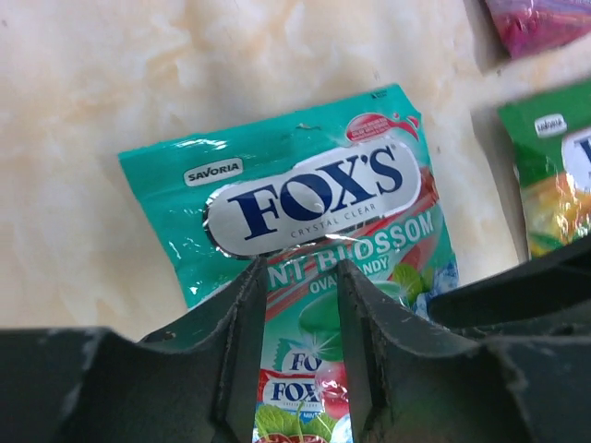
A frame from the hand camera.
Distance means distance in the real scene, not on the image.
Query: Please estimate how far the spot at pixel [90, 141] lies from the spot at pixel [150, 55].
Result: Around 4.4 centimetres.
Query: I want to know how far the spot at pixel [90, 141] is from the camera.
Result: Around 14.5 centimetres.
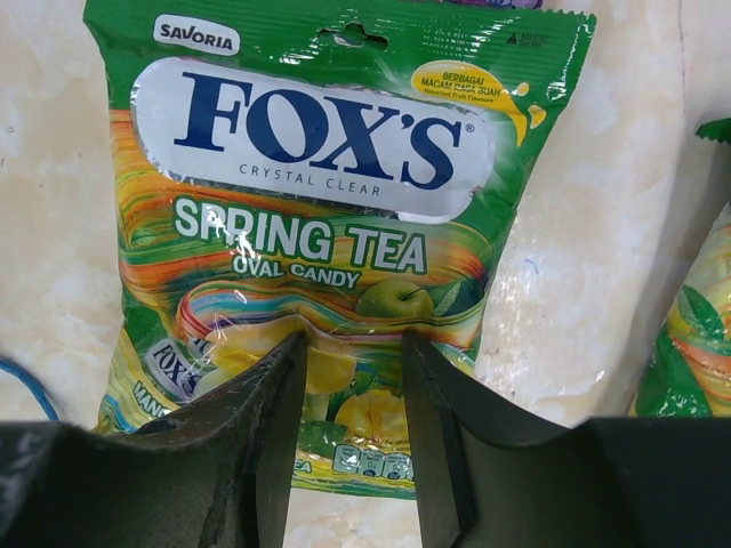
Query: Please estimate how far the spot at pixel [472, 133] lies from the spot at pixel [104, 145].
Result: Around 12.6 centimetres.
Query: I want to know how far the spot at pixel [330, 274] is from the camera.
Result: Around 12.8 centimetres.
